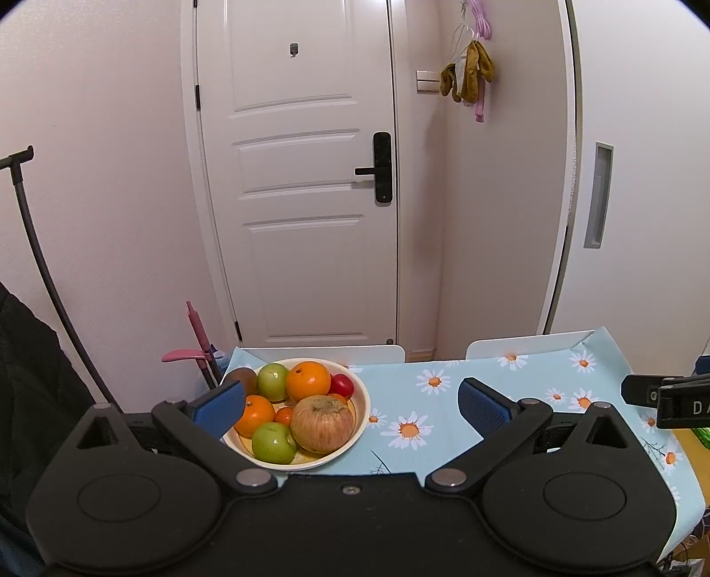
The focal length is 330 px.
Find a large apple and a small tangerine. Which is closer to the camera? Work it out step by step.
Large apple: at (323, 423), depth: about 33.9 cm
Small tangerine: at (284, 415), depth: about 39.0 cm
Comparison: 33.9 < 39.0
Closer: large apple
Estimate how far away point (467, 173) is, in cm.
92.0
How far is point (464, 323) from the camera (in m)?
1.093
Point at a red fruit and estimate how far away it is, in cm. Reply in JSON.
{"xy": [342, 385], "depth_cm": 44.0}
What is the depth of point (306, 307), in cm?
147.8
